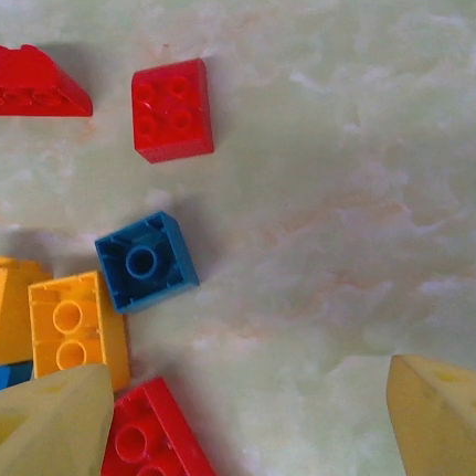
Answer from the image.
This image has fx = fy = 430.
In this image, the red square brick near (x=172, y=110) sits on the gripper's left.
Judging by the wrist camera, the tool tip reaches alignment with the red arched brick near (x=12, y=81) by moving up.
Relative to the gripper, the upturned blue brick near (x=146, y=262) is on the left.
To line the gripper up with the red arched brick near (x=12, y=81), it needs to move 0.105 m to the left.
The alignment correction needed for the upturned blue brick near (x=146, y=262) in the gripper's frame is 0.041 m to the left and 0.022 m down.
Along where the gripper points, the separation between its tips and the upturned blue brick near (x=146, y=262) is 0.085 m.
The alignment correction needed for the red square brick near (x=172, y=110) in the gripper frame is 0.031 m to the left and 0.033 m up.
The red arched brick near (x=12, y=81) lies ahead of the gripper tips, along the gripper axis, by 0.131 m.
